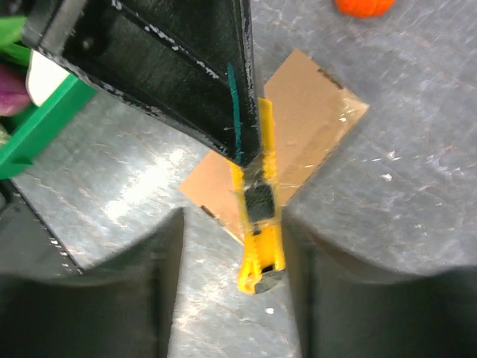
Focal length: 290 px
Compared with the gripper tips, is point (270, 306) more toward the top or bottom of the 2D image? Point (270, 306) is closer to the bottom edge than the gripper tips.
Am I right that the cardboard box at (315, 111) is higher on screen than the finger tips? Yes.
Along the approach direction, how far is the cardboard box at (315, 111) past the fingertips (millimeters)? 145 mm along the approach axis.
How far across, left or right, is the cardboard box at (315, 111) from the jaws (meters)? Roughly 0.079 m to the right.
